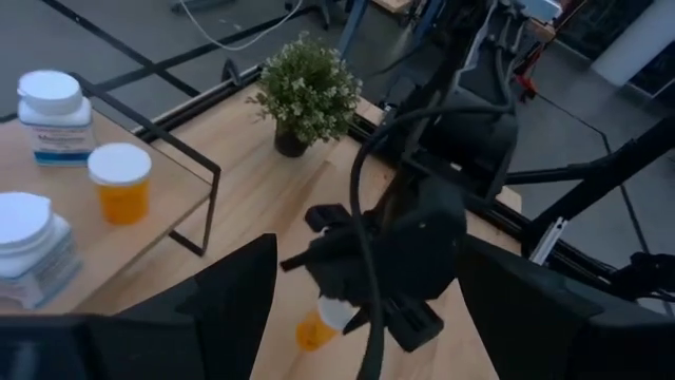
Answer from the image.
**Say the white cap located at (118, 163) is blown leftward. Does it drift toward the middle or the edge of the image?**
The edge.

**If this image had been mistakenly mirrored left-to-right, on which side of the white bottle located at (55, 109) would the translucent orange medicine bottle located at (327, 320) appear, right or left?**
Left.

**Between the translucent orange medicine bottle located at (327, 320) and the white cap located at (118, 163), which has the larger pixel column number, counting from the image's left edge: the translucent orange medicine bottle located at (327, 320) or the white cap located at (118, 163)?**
The translucent orange medicine bottle.

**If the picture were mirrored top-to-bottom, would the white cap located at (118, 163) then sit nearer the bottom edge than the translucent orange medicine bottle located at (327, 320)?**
Yes.

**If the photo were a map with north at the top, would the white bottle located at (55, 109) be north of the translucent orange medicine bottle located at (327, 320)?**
Yes.

